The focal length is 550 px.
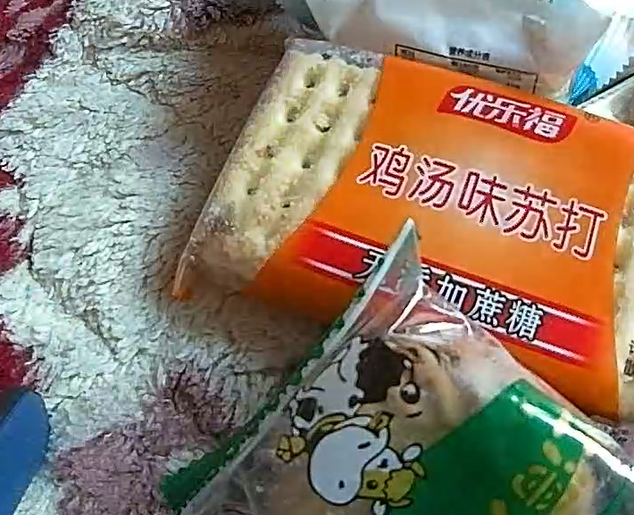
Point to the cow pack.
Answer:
[454, 514]

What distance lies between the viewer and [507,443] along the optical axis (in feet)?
0.22

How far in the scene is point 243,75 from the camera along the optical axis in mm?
155

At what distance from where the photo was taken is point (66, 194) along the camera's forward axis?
13.5cm

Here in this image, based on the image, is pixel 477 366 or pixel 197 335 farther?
pixel 197 335

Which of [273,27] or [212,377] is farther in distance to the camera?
[273,27]

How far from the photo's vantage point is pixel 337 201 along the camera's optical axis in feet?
0.34

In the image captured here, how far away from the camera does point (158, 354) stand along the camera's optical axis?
0.367 feet

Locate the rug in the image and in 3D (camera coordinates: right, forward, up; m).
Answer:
(70, 184), at (-0.066, 0.137, 0.019)

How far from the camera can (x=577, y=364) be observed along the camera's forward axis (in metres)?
0.09

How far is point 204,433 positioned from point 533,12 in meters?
0.11

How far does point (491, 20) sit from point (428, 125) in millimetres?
31

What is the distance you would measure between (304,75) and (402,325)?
2.48 inches

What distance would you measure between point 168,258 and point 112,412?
0.125 ft

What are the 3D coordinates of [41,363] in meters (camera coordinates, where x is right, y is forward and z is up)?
(-0.061, 0.109, -0.024)

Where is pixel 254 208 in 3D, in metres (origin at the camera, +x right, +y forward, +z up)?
(-0.012, 0.107, 0.010)

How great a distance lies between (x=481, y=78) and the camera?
111mm

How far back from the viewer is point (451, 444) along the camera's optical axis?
0.07 metres

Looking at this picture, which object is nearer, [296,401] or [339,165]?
[296,401]
